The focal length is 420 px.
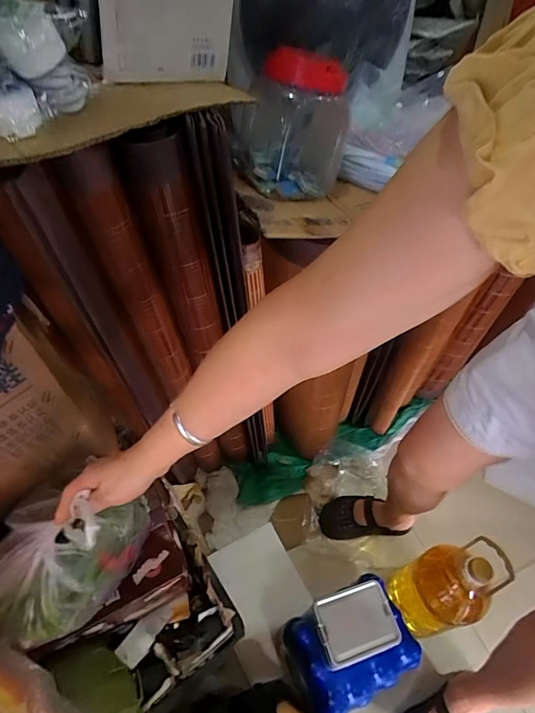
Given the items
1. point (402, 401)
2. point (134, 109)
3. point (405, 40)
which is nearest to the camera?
point (134, 109)

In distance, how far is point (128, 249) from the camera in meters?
0.53

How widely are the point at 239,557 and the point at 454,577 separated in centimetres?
48.1

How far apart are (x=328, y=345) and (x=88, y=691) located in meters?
0.53

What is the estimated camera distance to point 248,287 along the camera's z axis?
68.0cm

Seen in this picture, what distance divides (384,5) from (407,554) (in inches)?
45.63

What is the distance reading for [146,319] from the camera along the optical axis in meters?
0.64

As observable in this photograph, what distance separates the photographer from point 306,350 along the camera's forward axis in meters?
0.34

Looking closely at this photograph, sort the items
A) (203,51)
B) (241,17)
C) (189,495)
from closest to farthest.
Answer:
(203,51), (241,17), (189,495)

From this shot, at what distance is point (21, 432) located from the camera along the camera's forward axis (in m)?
0.54

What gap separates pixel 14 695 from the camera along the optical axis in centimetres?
45.9

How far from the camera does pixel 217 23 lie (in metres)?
0.50

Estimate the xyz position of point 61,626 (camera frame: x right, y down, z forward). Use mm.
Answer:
(-252, 329, 513)

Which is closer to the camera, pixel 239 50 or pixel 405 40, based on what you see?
pixel 239 50

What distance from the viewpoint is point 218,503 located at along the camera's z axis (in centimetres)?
108.5

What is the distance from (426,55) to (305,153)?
508 mm

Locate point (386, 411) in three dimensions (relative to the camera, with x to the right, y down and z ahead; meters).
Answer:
(0.370, 0.171, 1.310)

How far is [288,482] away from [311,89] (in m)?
0.91

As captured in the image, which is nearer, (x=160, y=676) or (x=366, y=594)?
(x=160, y=676)

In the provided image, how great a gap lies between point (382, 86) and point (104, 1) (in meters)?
0.61

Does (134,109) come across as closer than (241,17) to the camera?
Yes

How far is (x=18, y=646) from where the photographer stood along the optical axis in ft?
1.67

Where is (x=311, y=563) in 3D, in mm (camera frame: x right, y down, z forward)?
(107, 508, 1029)
